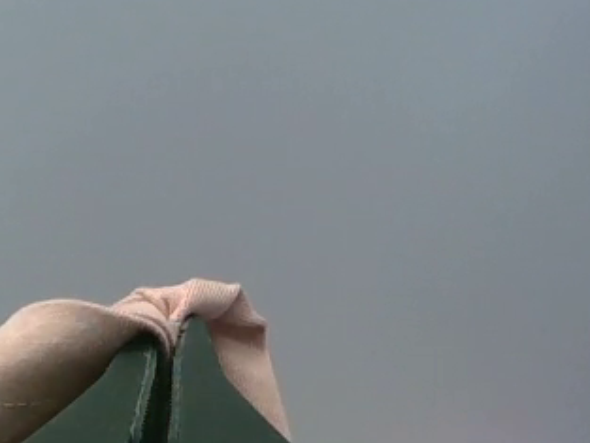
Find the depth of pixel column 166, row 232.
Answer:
About 774mm
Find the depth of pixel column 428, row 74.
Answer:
About 686mm
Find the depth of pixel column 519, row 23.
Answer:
About 660mm
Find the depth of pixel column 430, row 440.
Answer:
About 820mm
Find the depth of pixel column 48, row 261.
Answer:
About 802mm
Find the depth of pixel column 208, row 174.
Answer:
About 744mm
